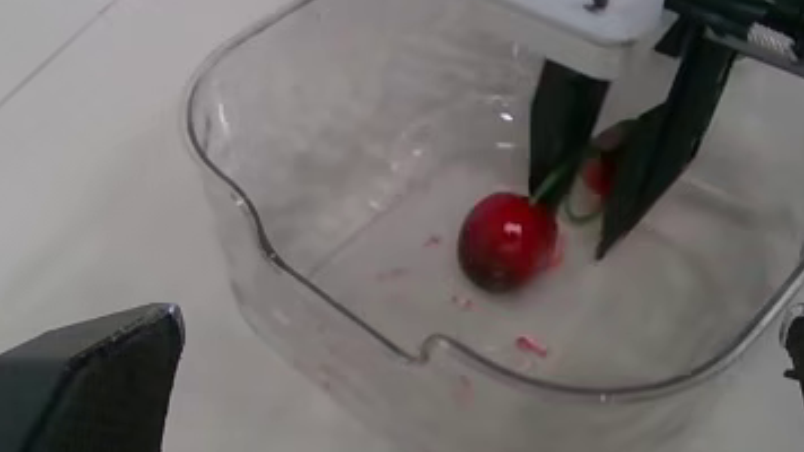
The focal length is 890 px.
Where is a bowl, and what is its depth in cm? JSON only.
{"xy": [348, 129], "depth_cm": 31.3}
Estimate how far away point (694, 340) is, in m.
0.261
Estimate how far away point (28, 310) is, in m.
0.274
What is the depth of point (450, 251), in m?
0.282
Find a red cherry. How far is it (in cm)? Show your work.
Position in the image: (509, 233)
Opposite edges: (459, 242), (556, 242)
Apparent size = 556 - 459 = 97 px
True size ~ 3.0 cm
Depth = focal length * true size / apparent size = 890 * 3.0 / 97 = 27.5 cm
